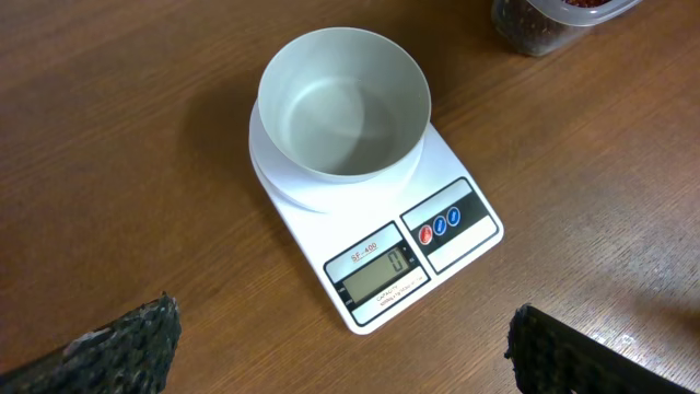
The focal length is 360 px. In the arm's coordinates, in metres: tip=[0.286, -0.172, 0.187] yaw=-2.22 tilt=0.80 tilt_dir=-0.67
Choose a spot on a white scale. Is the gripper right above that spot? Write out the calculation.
White scale: at (392, 230)
Going straight down, the gripper lands at: (340, 324)
Gap right in the image ≈ 0.040 m
Gap up in the image ≈ 0.072 m
Image right, in the arm's axes = (cos(yaw), sin(yaw)) = (cos(-2.22), sin(-2.22)) = (-0.605, -0.797)
Image up, in the arm's axes = (-sin(yaw), cos(yaw)) = (0.797, -0.605)
Move = gap right · image right + gap up · image up = 0.040 · (-0.605, -0.797) + 0.072 · (0.797, -0.605) = (0.033, -0.075) m
Target = tip + move = (0.286, -0.172) + (0.033, -0.075) = (0.319, -0.247) m
Distance to move = √(0.033² + (-0.075)²) = 0.082 m
Lined up (within 0.02 m)? 0.082 ≥ 0.02, so no
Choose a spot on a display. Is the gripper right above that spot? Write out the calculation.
Display: at (385, 268)
Going straight down, the gripper lands at: (340, 324)
Gap right in the image ≈ 0.034 m
Gap up in the image ≈ 0.042 m
Image right, in the arm's axes = (cos(yaw), sin(yaw)) = (cos(-2.22), sin(-2.22)) = (-0.605, -0.797)
Image up, in the arm's axes = (-sin(yaw), cos(yaw)) = (0.797, -0.605)
Move = gap right · image right + gap up · image up = 0.034 · (-0.605, -0.797) + 0.042 · (0.797, -0.605) = (0.013, -0.053) m
Target = tip + move = (0.286, -0.172) + (0.013, -0.053) = (0.299, -0.225) m
Distance to move = √(0.013² + (-0.053)²) = 0.055 m
Lined up (within 0.02 m)? 0.055 ≥ 0.02, so no
